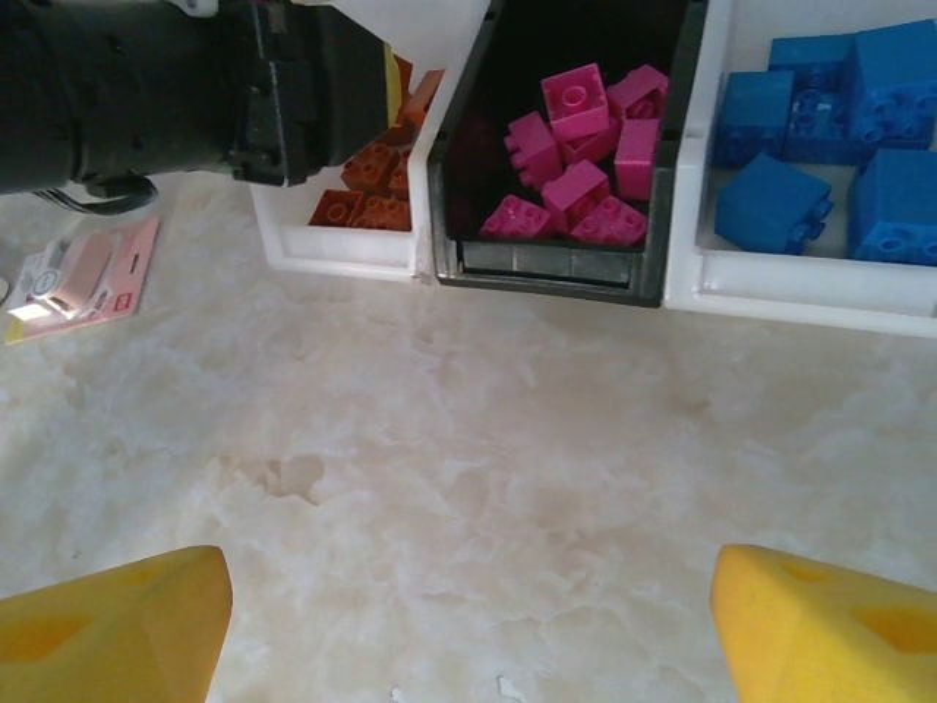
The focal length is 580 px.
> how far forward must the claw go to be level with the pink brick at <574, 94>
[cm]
approximately 28.9 cm
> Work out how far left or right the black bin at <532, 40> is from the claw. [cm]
right by 4.0 cm
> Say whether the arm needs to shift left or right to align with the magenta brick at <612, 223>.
right
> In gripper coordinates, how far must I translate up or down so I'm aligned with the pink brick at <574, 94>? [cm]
up by 6.5 cm
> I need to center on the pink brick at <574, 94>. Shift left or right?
right
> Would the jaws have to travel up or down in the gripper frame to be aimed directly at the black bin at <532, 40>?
up
